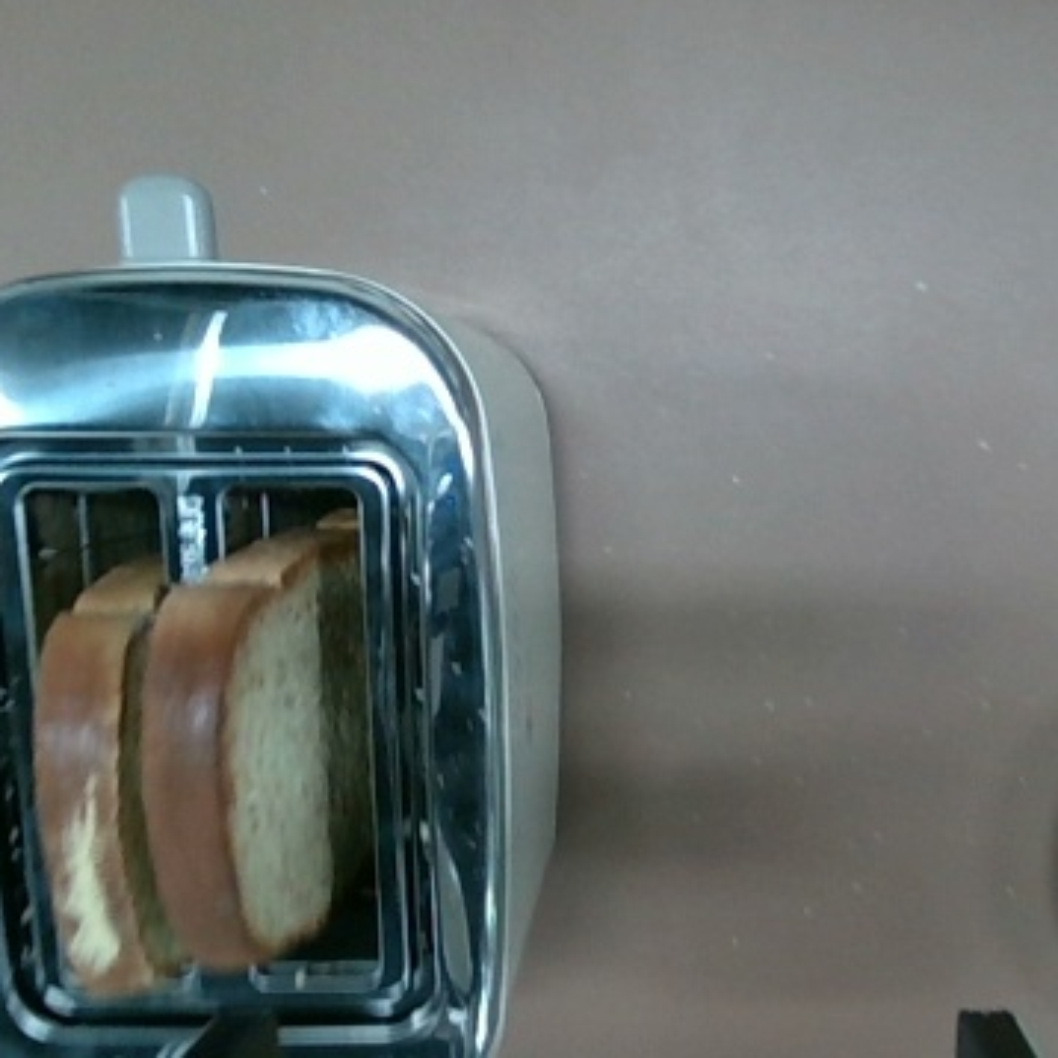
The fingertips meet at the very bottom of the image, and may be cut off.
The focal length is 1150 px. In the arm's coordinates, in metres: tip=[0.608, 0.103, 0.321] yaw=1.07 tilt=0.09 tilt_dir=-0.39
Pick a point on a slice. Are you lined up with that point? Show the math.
Slice: at (116, 941)
Going straight down, the gripper lands at: (663, 605)
Gap right in the picture ≈ -0.131 m
Gap up in the picture ≈ -0.040 m
Picture right, in the arm's axes = (cos(yaw), sin(yaw)) = (cos(1.07), sin(1.07)) = (0.480, 0.877)
Picture up, in the arm's axes = (-sin(yaw), cos(yaw)) = (-0.877, 0.480)
Move = gap right * picture right + gap up * picture up = -0.131 * (0.480, 0.877) + (-0.040) * (-0.877, 0.480) = (-0.028, -0.134) m
Target = tip + move = (0.608, 0.103) + (-0.028, -0.134) = (0.580, -0.031) m
Length of the move = sqrt((-0.028)^2 + (-0.134)^2) = 0.137 m
Lined up (within 0.02 m)? 0.137 >= 0.02, so no
